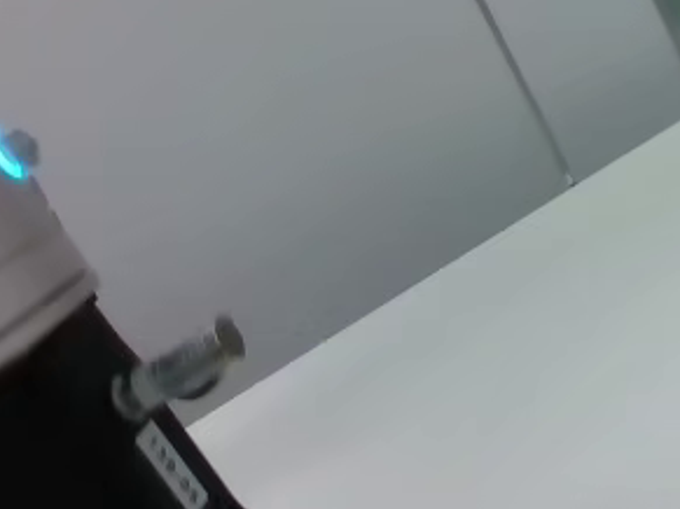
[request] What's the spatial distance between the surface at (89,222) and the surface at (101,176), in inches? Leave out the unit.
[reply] 1.1
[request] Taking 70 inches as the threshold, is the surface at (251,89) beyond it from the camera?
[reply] Nope
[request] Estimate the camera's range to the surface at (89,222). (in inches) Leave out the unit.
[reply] 31.4
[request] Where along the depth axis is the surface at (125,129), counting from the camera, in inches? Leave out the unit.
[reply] 30.7
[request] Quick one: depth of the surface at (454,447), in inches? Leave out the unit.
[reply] 22.3
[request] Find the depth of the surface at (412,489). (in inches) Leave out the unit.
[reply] 21.9
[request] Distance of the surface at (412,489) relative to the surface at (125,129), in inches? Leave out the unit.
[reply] 12.2
